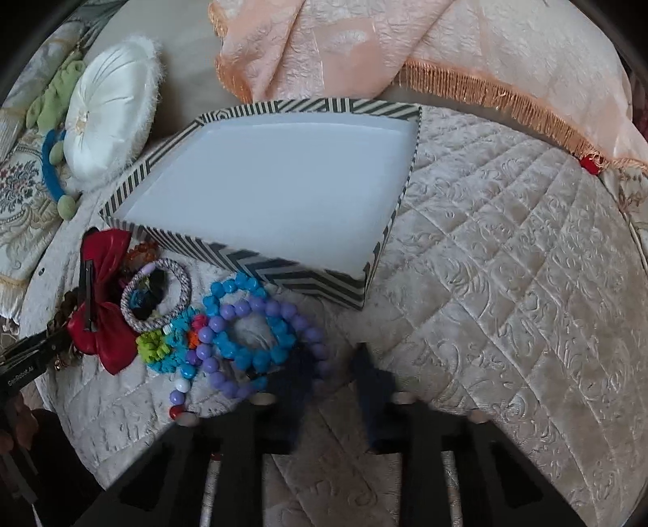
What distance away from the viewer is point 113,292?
0.468ft

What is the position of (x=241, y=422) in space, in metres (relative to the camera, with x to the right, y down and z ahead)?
(-0.026, 0.040, 0.065)

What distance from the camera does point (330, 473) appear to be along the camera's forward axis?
95mm

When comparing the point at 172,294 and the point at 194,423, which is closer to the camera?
the point at 194,423

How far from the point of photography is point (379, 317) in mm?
136

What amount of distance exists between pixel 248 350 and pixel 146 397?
0.087 m

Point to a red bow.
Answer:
[101, 299]

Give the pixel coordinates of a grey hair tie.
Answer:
[155, 294]

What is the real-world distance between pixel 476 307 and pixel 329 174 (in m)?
0.157

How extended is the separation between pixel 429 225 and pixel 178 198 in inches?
9.82

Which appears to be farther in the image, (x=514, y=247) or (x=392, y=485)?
(x=514, y=247)

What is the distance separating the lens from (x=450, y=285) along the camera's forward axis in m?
0.140

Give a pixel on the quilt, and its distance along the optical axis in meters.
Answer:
(506, 264), 0.140 meters

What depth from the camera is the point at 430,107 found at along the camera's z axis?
27.8 centimetres

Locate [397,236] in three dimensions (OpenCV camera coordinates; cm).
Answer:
(4.8, -3.5, 16.3)

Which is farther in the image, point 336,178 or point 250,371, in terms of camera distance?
point 336,178

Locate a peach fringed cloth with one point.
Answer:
[445,53]

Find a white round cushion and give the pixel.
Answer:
[109,118]

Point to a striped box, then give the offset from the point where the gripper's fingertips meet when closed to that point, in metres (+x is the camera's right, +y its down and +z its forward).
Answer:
[283,267], offset (-0.022, -0.047, -0.007)

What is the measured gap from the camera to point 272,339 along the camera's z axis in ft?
0.450

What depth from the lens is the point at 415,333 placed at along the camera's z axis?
128 mm

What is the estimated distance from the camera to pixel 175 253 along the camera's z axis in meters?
0.181

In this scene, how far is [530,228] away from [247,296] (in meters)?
0.227
